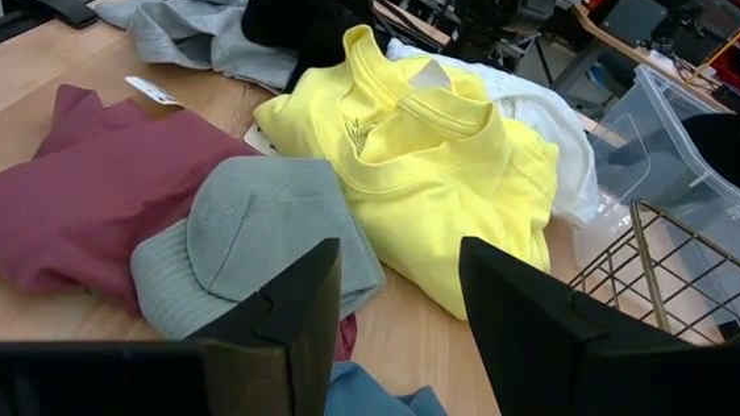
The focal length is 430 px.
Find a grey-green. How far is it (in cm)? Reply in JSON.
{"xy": [252, 238], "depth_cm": 22.2}
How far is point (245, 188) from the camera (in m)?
0.231
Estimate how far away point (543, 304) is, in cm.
6.8
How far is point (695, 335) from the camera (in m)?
0.445
